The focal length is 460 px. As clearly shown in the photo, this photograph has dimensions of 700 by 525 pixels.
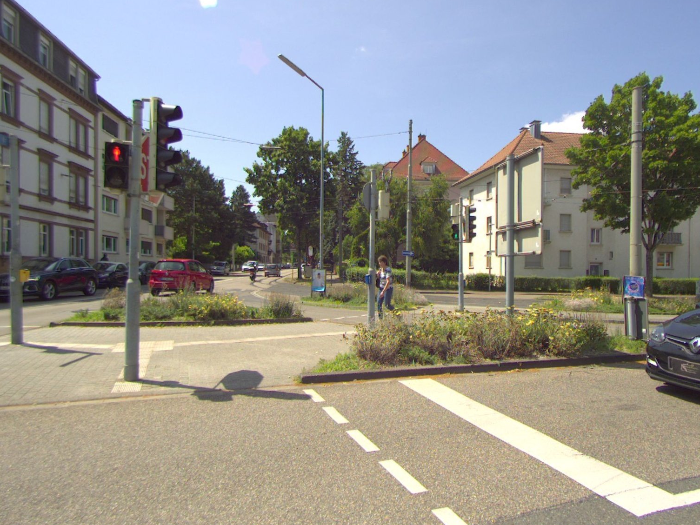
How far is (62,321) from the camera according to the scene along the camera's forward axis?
9.81 metres

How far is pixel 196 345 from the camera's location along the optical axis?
761 cm

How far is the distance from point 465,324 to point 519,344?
1070 millimetres

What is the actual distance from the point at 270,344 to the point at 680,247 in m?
43.3

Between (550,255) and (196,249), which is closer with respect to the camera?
(550,255)

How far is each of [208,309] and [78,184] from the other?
2485 cm

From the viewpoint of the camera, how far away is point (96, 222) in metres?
32.2

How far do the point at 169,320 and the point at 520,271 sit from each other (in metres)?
32.3

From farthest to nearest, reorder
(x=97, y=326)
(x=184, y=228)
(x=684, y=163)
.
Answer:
1. (x=184, y=228)
2. (x=684, y=163)
3. (x=97, y=326)

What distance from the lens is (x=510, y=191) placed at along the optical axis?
8.38 meters

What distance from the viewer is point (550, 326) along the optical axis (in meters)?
7.78

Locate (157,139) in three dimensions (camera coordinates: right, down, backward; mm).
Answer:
(-2436, -1497, -5893)

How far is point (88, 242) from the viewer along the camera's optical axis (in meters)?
31.0

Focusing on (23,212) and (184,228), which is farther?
(184,228)

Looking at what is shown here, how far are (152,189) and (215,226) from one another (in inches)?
2153

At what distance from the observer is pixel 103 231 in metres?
33.5

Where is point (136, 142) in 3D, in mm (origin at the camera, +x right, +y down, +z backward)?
(-2741, -1484, -5965)

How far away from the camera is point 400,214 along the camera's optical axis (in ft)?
115

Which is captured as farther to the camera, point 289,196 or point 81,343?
point 289,196

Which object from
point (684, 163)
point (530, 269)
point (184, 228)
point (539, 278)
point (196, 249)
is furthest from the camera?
point (196, 249)

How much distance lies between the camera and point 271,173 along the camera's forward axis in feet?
137

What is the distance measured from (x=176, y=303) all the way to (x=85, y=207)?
24155 mm

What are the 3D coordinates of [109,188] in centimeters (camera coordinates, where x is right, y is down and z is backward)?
(-291, -86, -562)
